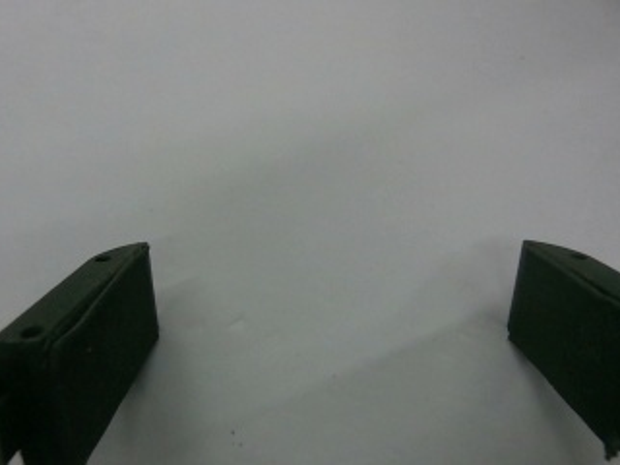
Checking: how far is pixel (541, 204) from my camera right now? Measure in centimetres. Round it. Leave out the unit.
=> 12
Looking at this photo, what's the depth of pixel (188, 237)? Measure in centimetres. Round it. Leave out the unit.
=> 11
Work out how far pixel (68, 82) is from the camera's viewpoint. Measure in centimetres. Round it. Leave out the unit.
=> 14
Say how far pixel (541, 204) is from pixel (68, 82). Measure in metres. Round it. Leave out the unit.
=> 0.16
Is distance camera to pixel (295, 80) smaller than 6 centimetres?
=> No
